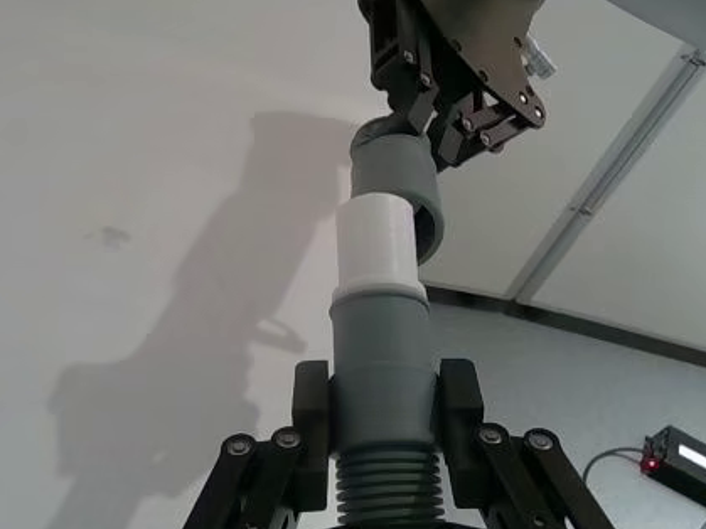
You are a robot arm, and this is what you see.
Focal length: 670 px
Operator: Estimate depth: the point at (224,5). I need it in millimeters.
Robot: 732 millimeters
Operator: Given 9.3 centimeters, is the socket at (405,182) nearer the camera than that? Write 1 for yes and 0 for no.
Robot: 0
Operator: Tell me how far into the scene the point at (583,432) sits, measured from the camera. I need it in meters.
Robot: 1.083 meters
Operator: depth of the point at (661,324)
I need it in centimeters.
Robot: 119.7 centimeters
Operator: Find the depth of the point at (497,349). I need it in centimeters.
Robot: 115.0 centimeters
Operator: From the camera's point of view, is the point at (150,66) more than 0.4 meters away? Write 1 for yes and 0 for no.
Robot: 1
